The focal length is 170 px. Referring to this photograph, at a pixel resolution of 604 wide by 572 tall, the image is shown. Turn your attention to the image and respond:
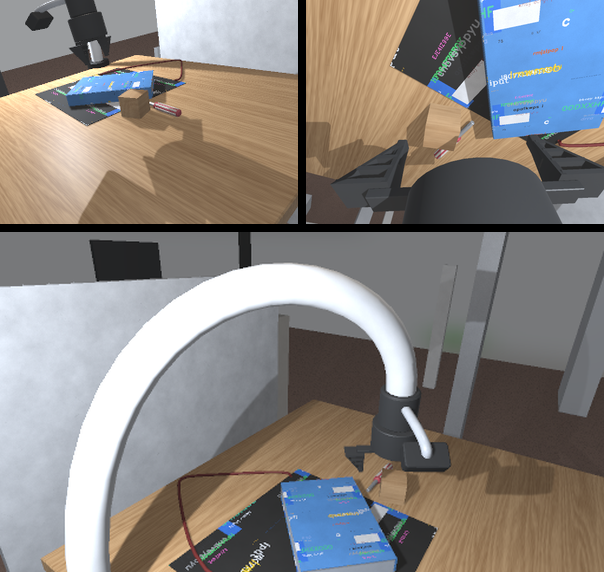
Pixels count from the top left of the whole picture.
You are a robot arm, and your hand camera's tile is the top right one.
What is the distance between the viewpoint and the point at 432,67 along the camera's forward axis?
0.740 feet

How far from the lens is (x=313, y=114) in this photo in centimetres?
29.4

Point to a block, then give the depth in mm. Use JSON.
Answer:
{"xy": [442, 127], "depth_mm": 236}

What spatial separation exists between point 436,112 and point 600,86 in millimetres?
210

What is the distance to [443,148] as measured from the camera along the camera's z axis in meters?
0.27

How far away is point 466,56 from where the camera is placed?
0.21 meters

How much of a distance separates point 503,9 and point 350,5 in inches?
6.30

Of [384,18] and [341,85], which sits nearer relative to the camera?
[384,18]

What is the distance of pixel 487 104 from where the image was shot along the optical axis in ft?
0.87

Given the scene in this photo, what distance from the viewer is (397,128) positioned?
0.31m

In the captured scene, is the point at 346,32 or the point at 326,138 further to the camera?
the point at 326,138

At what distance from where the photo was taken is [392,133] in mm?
322

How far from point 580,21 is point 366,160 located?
43.8cm

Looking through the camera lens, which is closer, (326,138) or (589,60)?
(589,60)

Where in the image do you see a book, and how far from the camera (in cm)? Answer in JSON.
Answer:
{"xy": [545, 62], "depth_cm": 18.3}

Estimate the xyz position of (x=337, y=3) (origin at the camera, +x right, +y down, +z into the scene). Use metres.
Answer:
(-0.126, -0.116, 0.182)

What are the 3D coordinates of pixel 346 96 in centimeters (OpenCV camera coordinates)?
(-16.9, -2.5, 26.6)

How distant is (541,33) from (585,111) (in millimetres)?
134

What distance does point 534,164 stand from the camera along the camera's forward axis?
376mm

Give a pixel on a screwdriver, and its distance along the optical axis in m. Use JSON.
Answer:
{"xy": [442, 152], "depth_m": 0.330}
